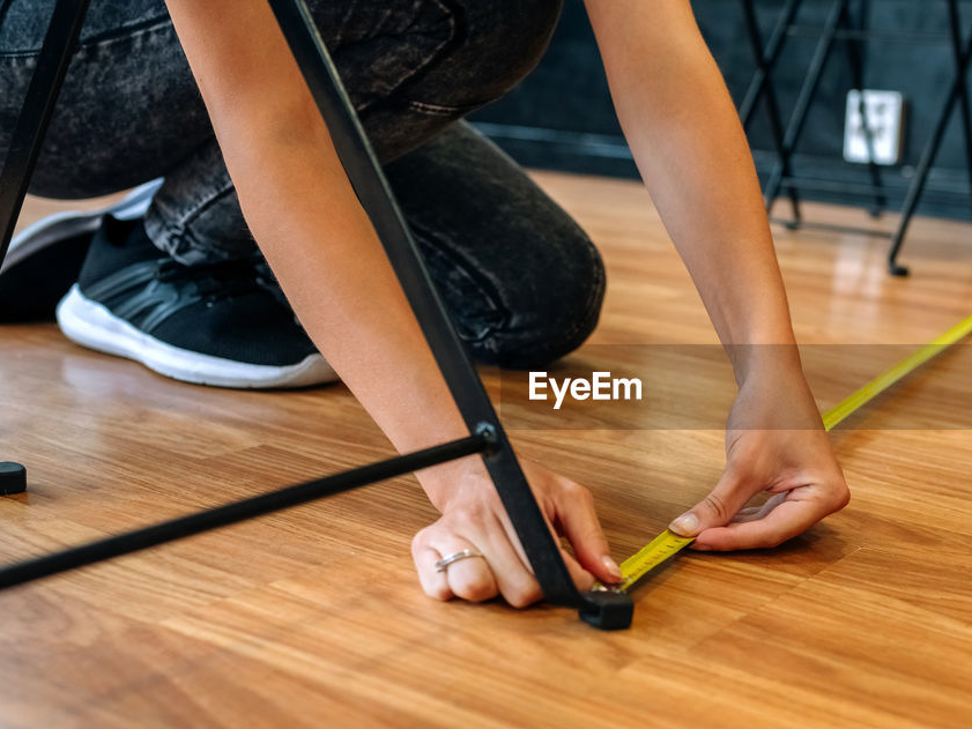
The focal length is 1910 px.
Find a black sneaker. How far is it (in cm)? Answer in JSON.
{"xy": [187, 317], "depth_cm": 157.1}
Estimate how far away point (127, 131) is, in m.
1.493
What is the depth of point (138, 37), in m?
1.445
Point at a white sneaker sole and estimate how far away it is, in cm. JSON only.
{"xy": [177, 359], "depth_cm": 155.2}
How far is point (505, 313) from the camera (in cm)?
164.0
